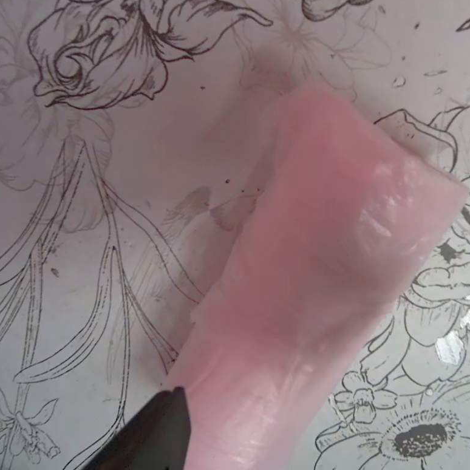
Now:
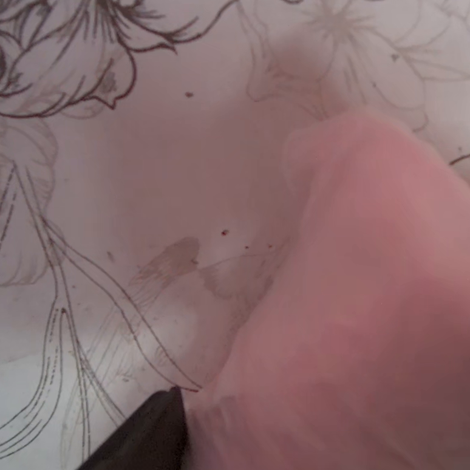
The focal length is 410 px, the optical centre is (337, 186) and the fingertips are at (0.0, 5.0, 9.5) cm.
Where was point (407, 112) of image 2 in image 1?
[343, 91]
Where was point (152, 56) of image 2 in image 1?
[178, 64]
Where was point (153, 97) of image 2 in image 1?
[179, 90]
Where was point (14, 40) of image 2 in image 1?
[89, 58]
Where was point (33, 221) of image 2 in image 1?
[95, 182]
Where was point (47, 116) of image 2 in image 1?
[108, 108]
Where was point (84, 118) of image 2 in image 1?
[133, 107]
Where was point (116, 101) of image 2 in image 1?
[154, 94]
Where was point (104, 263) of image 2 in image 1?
[144, 209]
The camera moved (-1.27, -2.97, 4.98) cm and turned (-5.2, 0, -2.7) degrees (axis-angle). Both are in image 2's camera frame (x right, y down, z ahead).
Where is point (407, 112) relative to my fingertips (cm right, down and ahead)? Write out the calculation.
In image 1: (343, 91)
Lens distortion: small
Without the rotation = (343, 91) rotated by (5.2, 0, 2.7) degrees = (349, 51)
Disparity in y = 51 − 112 = -61 px
Pixels from centre = 51 − 186 = -135 px
Depth = (focal length × move down − pixels from centre × move ahead) ÷ disparity = (410 × (-2.97) − (-135) × 4.98) ÷ (-61) = (-1217.7 − (-672.3)) ÷ (-61) = -545.4 ÷ (-61) = 8.9 cm
Right of the camera = (x − centre x) × depth ÷ focal length = (407 − 337) × 8.9 ÷ 410 = 1.5 cm
Down from the camera = (y − centre y) × depth ÷ focal length = (112 − 186) × 8.9 ÷ 410 = -1.6 cm
Offset = (right, down, depth) − fingertips = (1.5, -1.6, 8.9) − (0.0, 5.0, 9.5) = (1.5, -6.6, -0.6) cm
Between the fingers? no
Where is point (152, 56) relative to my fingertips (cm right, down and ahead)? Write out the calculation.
In image 1: (178, 64)
Lens distortion: small
Without the rotation = (178, 64) rotated by (5.2, 0, 2.7) degrees = (180, 15)
Disparity in y = 15 − 56 = -41 px
Pixels from centre = 15 − 186 = -171 px
Depth = (focal length × move down − pixels from centre × move ahead) ÷ disparity = (410 × (-2.97) − (-171) × 4.98) ÷ (-41) = (-1217.7 − (-851.58)) ÷ (-41) = -366.12 ÷ (-41) = 8.9 cm
Right of the camera ≈ -4.1 cm
Down from the camera ≈ -2.7 cm
Offset = (right, down, depth) − fingertips = (-4.1, -2.7, 8.9) − (0.0, 5.0, 9.5) = (-4.1, -7.7, -0.6) cm
Between the fingers? no
